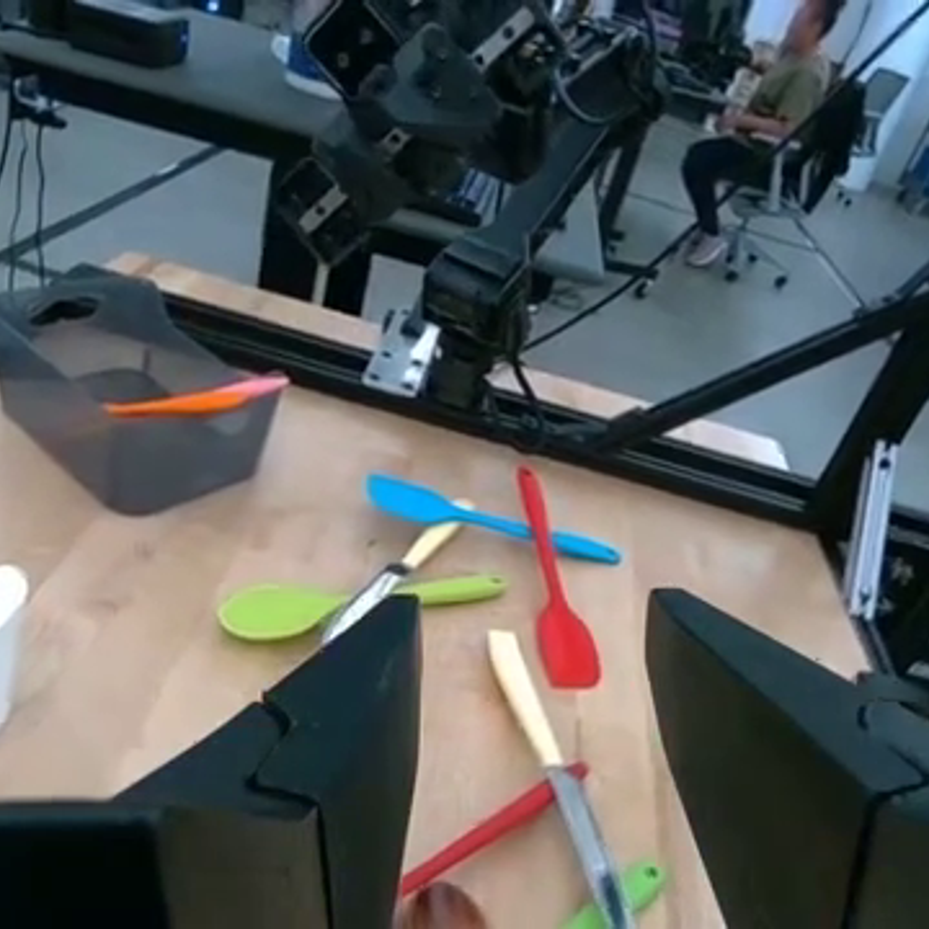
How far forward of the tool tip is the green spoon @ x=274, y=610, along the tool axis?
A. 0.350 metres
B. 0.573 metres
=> A
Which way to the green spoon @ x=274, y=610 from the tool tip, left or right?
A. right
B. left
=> B
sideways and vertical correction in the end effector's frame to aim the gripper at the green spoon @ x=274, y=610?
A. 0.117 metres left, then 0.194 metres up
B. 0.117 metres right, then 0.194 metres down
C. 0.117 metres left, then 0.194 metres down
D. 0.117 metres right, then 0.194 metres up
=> C
